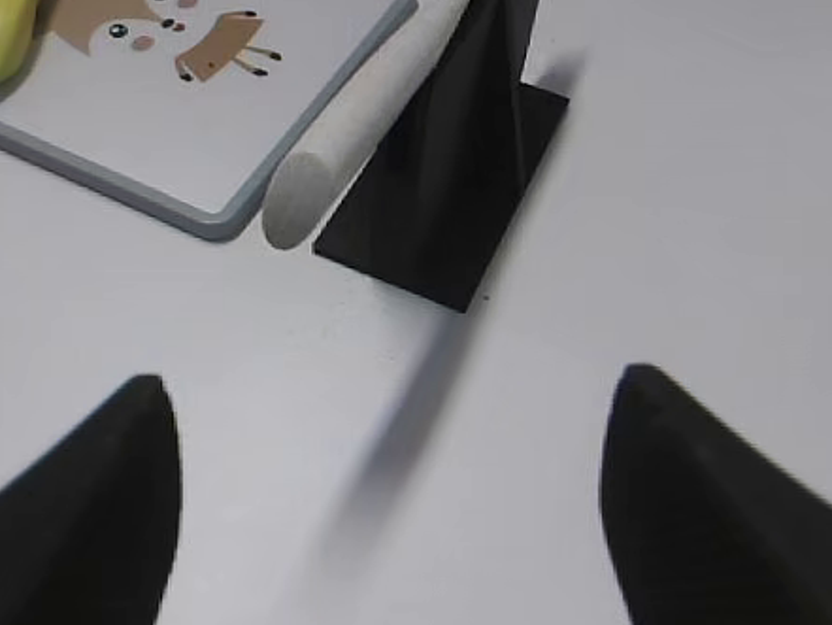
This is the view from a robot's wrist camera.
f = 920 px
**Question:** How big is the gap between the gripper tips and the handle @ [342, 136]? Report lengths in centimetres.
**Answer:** 16.8 cm

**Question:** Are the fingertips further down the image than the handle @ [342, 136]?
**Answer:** yes

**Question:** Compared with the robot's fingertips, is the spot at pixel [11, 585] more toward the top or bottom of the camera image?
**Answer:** bottom

